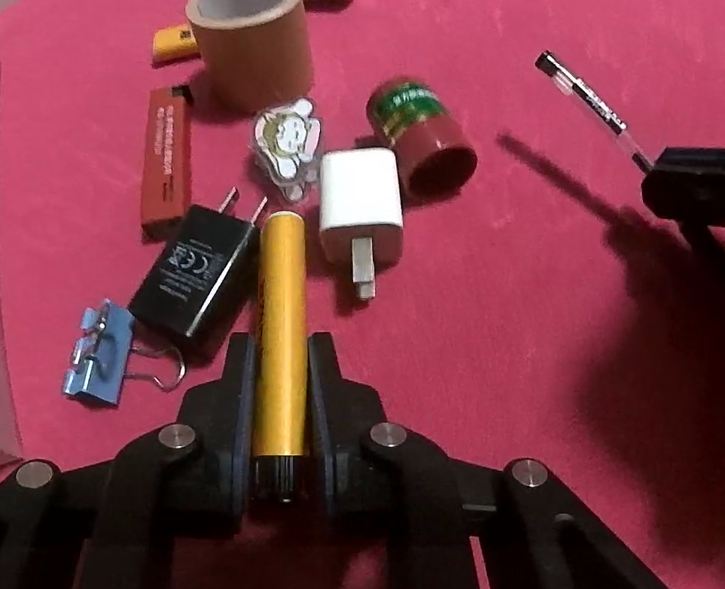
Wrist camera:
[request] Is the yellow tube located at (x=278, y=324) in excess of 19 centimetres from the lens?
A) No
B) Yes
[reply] A
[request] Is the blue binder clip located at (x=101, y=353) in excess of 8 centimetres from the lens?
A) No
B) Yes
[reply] B
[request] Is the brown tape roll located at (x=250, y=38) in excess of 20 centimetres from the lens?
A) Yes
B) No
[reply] B
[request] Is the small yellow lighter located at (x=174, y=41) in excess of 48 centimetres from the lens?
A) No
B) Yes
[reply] A
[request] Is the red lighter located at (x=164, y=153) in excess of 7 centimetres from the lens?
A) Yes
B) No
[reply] A
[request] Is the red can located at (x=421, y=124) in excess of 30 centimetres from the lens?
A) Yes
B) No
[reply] B
